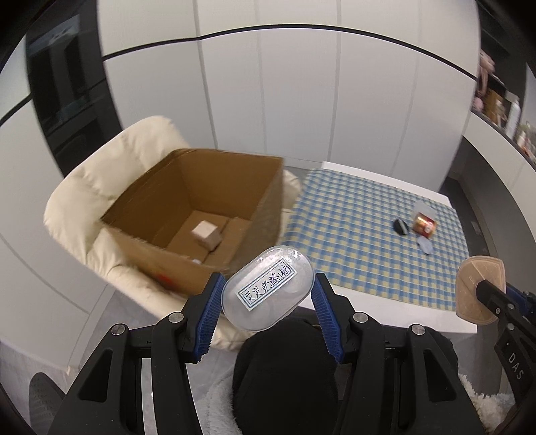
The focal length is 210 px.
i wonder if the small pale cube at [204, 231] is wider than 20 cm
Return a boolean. False
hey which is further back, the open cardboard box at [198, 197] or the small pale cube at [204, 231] The open cardboard box.
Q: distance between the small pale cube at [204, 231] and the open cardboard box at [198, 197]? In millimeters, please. Approx. 135 mm.
